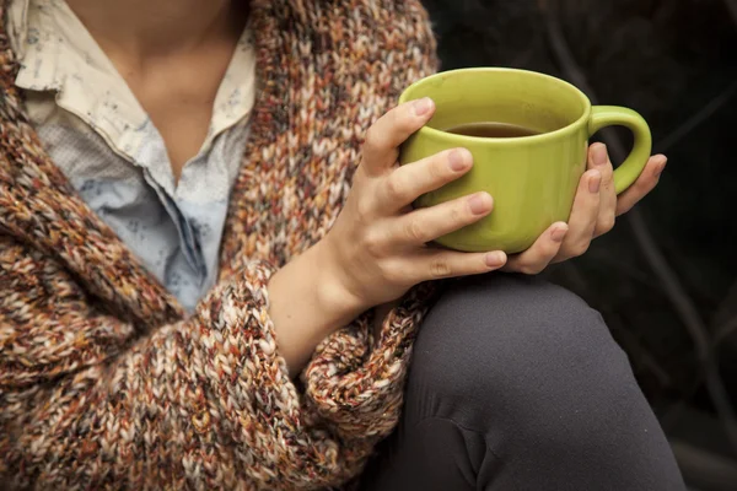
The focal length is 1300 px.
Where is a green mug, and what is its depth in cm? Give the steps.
Pixel: (520, 158)
Endpoints: (404, 144), (647, 158)
Span in the image = √((647 − 404)² + (158 − 144)²) = 243 px
Actual span ≈ 14.3 cm
Depth = focal length × actual span ÷ span in the image = 1300 × 14.3 ÷ 243 = 76.5 cm
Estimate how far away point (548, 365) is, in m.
0.802
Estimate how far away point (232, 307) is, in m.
0.870
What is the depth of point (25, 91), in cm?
90.2
